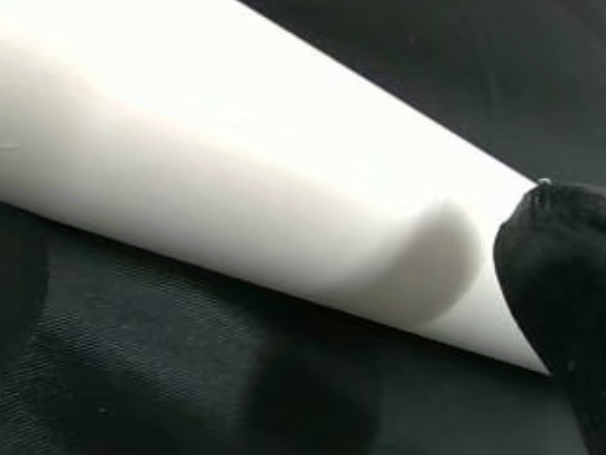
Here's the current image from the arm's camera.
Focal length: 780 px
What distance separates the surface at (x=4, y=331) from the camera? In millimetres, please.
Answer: Estimated at 79 mm.
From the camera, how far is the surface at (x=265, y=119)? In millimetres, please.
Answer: The camera is 100 mm from the surface at (x=265, y=119).
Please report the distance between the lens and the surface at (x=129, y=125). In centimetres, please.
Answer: Somewhere near 9.0 cm.
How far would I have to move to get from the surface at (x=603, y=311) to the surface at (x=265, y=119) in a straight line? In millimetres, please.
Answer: Close to 45 mm.
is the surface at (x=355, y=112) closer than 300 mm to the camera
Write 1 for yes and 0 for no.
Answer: 1
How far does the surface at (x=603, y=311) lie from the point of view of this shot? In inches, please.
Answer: The surface at (x=603, y=311) sits about 3.1 in away.
